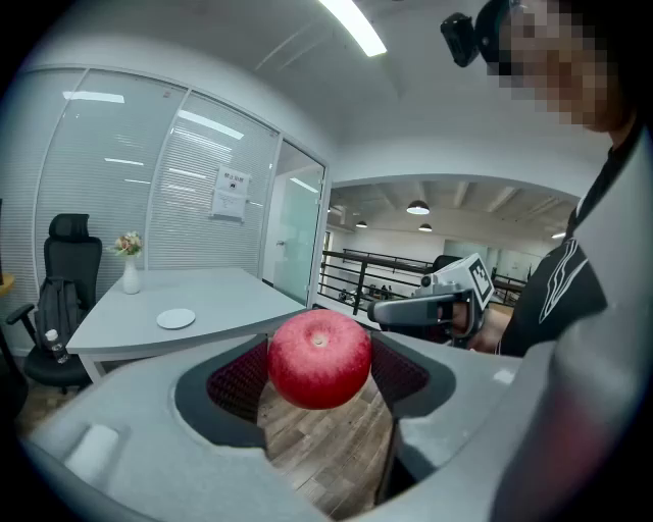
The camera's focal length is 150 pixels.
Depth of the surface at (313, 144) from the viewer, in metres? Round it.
Estimated at 2.0 m.
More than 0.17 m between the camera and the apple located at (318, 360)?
no
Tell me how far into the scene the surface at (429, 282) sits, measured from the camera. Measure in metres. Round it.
0.2 m, roughly.
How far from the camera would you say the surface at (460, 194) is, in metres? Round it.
Its depth is about 3.2 m.
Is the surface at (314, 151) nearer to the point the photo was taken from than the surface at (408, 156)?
no
